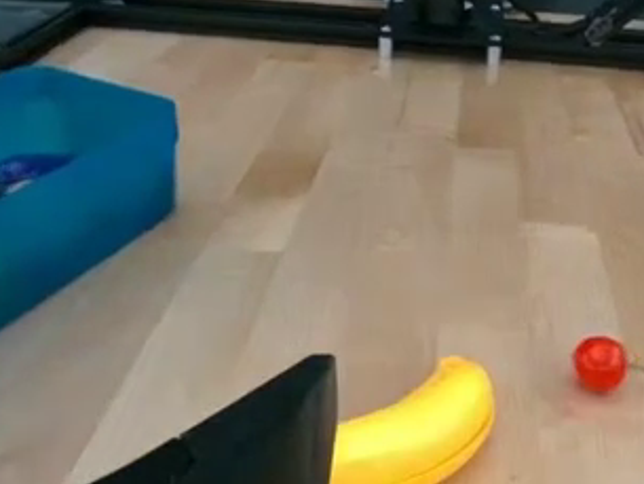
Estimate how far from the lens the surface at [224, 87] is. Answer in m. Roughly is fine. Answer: 0.61 metres
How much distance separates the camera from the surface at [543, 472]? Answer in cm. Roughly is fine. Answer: 27 centimetres
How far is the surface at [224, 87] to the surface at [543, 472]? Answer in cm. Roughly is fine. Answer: 45 centimetres
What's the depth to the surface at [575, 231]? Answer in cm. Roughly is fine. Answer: 42 centimetres
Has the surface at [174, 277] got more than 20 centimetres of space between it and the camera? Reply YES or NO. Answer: YES
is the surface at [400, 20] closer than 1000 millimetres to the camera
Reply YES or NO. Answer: YES
